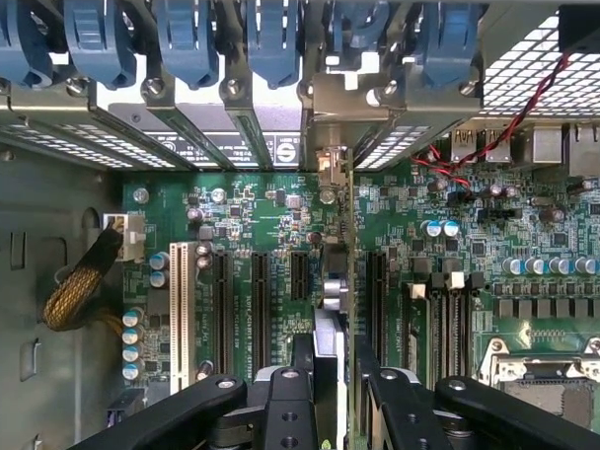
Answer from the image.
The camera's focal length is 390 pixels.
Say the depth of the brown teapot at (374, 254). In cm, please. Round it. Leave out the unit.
not in this picture
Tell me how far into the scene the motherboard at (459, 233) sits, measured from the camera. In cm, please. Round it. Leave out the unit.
21
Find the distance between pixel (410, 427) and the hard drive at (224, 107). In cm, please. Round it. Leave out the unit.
no hard drive in view
